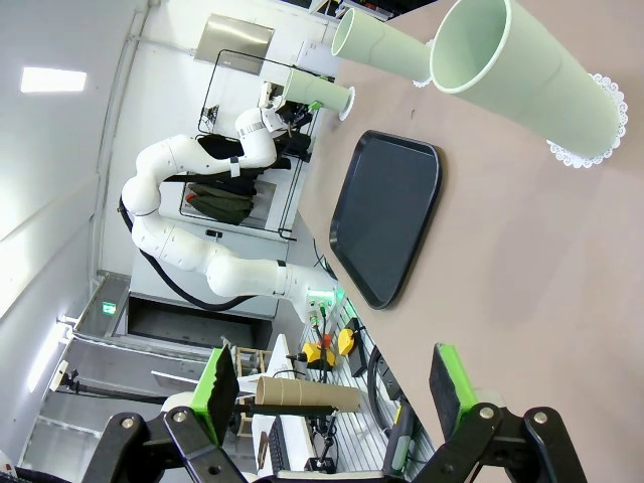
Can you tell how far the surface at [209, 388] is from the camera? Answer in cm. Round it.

11cm

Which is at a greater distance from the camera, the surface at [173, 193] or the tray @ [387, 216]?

the surface at [173, 193]

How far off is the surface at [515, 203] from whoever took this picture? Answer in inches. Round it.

13in

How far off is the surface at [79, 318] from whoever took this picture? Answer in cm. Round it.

323cm

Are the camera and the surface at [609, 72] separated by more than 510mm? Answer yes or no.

no

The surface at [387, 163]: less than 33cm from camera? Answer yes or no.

no

